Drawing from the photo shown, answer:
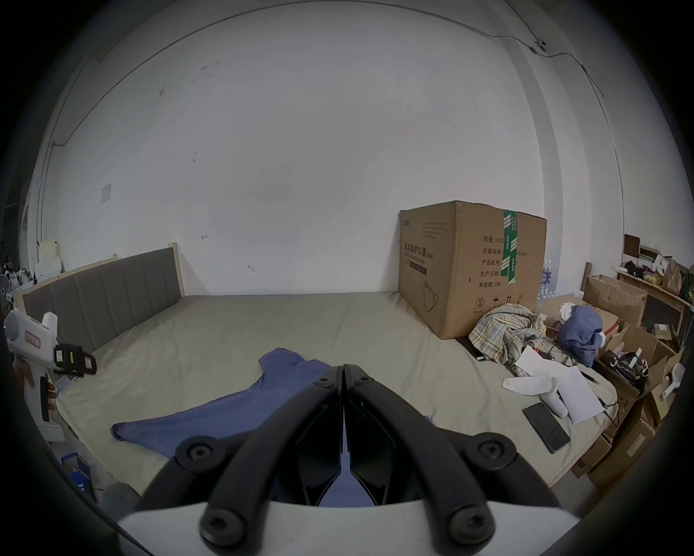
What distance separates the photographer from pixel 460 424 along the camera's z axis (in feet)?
1.078

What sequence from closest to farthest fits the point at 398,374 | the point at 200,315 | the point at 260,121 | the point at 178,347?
1. the point at 398,374
2. the point at 178,347
3. the point at 200,315
4. the point at 260,121

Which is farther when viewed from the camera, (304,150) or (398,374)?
(304,150)

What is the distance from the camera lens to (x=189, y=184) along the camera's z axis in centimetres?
102.4

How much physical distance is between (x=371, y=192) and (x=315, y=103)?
26.83 inches

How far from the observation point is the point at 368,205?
1139mm

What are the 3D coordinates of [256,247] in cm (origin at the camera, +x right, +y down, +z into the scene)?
(-55.2, -19.3, 116.5)

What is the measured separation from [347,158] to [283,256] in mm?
691

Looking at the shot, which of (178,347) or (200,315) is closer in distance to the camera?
(178,347)

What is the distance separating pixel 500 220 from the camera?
586 millimetres

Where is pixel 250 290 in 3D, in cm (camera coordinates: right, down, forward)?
(-61.8, 7.3, 122.5)

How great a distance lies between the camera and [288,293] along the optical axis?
1.251 meters

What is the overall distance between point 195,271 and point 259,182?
29.55 inches

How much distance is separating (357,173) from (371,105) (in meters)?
0.478

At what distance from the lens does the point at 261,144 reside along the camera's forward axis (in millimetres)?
1005

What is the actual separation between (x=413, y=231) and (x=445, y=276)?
0.366 metres

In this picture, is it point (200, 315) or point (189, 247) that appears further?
point (189, 247)

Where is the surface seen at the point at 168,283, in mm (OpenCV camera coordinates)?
(-1164, 29, 1012)

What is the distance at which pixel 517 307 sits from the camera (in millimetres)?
615

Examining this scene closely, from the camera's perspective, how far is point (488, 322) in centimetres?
58.4

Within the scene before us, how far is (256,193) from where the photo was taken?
108.4cm

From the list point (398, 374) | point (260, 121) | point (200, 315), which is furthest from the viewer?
point (260, 121)

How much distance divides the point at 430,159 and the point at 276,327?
126.0 centimetres
